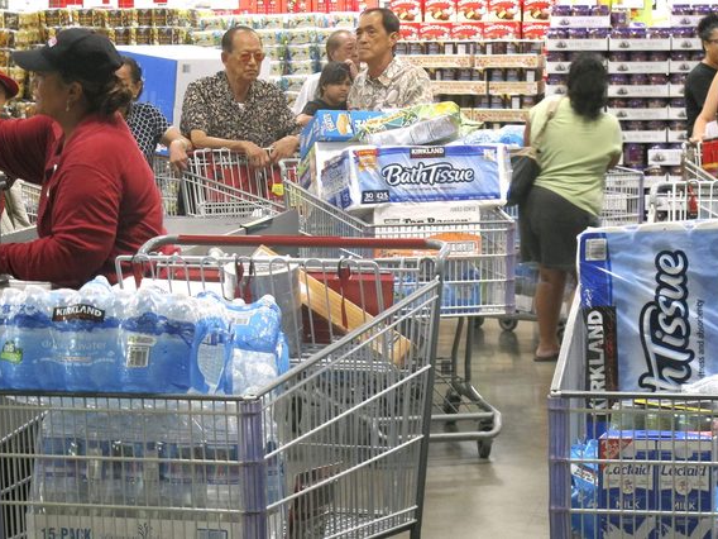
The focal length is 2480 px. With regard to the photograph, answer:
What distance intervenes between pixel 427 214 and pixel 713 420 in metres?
5.45

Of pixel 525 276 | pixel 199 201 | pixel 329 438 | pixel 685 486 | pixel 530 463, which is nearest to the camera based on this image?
pixel 685 486

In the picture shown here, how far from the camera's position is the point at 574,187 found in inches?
495

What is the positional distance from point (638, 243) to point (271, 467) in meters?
0.95

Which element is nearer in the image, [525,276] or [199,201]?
[199,201]

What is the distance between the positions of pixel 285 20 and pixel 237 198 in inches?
501

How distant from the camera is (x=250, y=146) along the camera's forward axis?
39.6 ft

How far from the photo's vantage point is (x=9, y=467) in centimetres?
487

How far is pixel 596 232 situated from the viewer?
523 centimetres

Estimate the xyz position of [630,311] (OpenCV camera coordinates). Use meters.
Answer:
(0.56, 0.09, 5.16)

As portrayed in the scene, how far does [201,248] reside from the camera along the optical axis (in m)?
8.40

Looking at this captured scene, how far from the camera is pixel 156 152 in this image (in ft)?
42.5

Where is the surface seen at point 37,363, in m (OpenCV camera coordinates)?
(-0.62, 0.18, 4.77)

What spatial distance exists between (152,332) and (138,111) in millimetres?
7590

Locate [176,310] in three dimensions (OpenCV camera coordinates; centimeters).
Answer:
(-34, 8, 465)

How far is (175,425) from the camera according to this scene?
15.5ft

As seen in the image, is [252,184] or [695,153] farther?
[252,184]

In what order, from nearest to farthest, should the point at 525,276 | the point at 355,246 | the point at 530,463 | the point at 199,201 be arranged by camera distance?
the point at 355,246 < the point at 530,463 < the point at 199,201 < the point at 525,276

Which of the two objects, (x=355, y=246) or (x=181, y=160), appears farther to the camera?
(x=181, y=160)

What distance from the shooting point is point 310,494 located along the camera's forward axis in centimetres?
523

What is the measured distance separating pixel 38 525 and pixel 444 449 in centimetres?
564

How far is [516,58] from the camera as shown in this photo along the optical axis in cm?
2481

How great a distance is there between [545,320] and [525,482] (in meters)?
3.43
